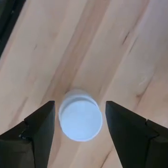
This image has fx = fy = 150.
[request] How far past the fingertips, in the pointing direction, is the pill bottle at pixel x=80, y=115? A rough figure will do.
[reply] 1 cm.
